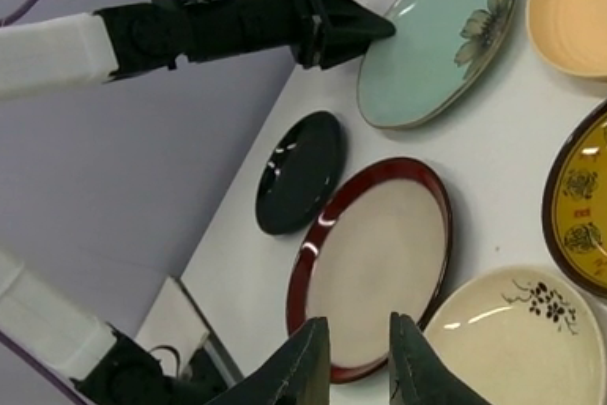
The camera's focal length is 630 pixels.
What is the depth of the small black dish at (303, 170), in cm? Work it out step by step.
Actual size ~ 14.7 cm
Opposite edges: (271, 234), (331, 114)
Apparent size = sqrt((331 - 271)**2 + (234 - 114)**2) = 134 px
Distance from the camera = focal length * actual size / apparent size = 630 * 14.7 / 134 = 69.1 cm
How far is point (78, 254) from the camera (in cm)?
81.5
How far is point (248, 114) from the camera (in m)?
0.863
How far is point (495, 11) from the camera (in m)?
0.549
